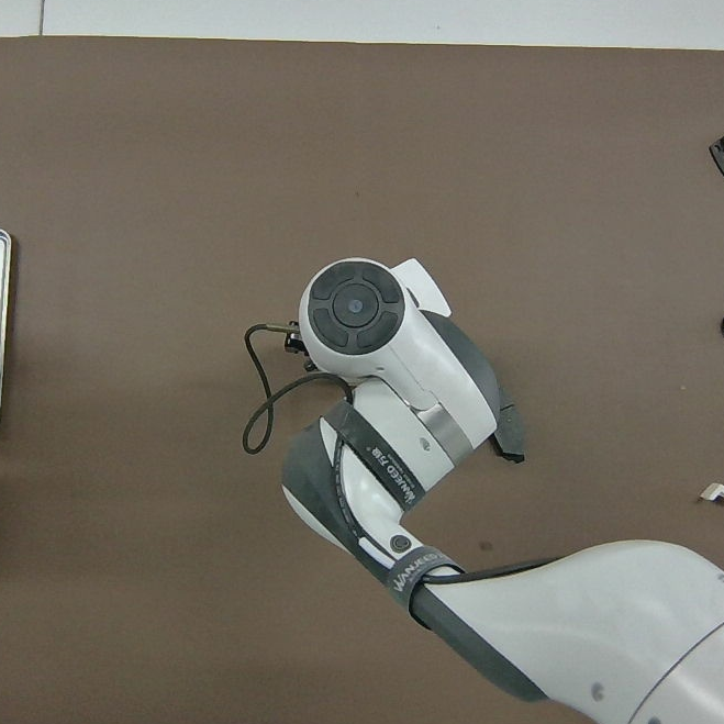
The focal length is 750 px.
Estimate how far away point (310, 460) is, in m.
0.554
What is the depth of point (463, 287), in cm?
89.1
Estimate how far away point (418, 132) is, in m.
0.917
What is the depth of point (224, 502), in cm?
85.3
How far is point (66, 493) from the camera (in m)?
0.850
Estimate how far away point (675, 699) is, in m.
0.375
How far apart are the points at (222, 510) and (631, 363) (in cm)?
50.4
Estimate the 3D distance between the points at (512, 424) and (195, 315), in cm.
39.0
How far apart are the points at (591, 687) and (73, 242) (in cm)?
73.3
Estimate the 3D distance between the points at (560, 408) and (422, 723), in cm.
38.1
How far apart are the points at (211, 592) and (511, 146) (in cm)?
63.1
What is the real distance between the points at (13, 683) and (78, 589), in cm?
11.6
